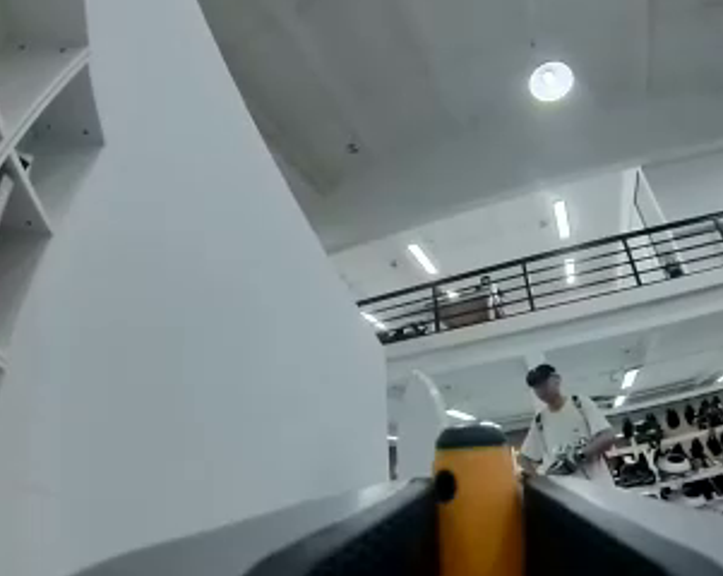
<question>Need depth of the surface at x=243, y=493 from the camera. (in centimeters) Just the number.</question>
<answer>126.1</answer>
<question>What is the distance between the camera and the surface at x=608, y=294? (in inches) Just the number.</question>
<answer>125.9</answer>
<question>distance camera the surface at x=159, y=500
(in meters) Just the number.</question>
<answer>1.006</answer>
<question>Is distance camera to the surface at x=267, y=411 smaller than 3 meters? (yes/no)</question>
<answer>yes</answer>
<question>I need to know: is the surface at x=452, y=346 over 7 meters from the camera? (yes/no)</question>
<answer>no</answer>
